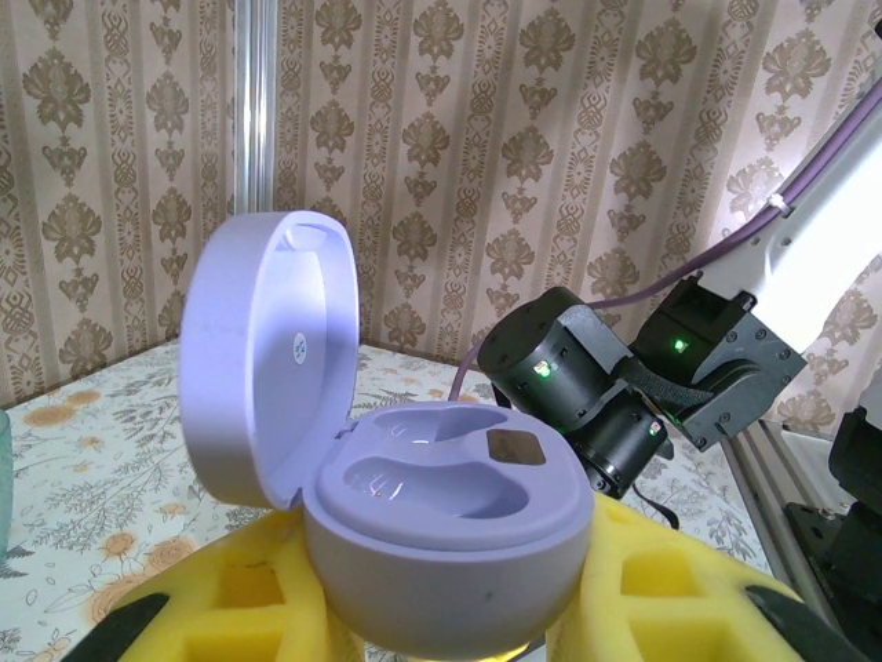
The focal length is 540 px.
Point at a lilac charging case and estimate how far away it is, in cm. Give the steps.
Pixel: (423, 579)
Opposite edges: (193, 281), (551, 623)
Size in the image = √((551 - 193)² + (623 - 281)²) = 495 px
Actual size ≈ 5.6 cm
Depth = focal length × actual size / size in the image = 540 × 5.6 / 495 = 6.1 cm
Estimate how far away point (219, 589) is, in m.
0.064
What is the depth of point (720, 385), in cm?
28.9
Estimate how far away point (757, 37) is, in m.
0.601
